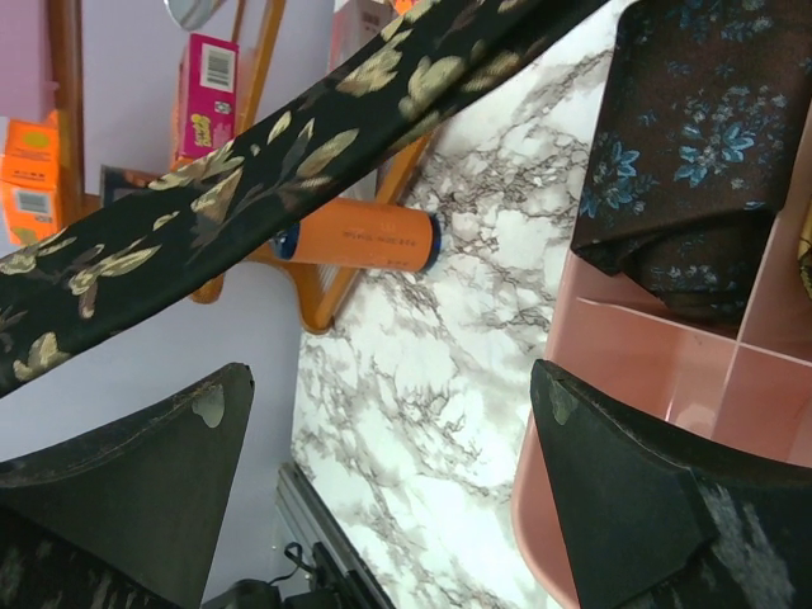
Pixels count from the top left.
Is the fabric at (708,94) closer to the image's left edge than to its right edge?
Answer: no
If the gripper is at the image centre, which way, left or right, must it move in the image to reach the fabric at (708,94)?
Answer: right
